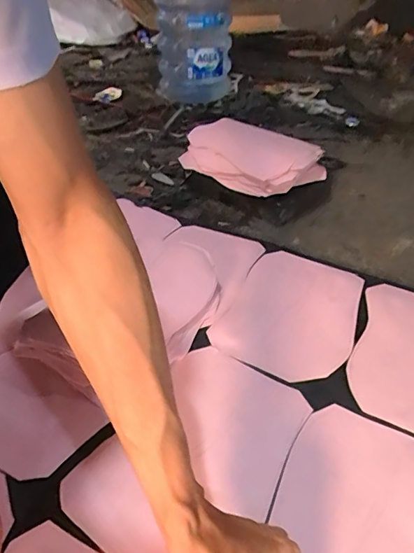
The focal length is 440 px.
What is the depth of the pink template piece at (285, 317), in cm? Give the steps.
Opposite edges: (237, 292), (353, 343)
True span ≈ 19.9 cm
Apparent span = √((353 − 237)² + (343 − 292)²) = 127 px
Distance from the camera = focal length × true span ÷ apparent span = 440 × 19.9 ÷ 127 = 68.9 cm
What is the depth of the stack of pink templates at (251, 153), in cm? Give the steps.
Opposite edges: (187, 137), (325, 179)
True span ≈ 32.0 cm
Apparent span = √((325 − 187)² + (179 − 137)²) = 144 px
Distance from the camera = focal length × true span ÷ apparent span = 440 × 32.0 ÷ 144 = 97.8 cm
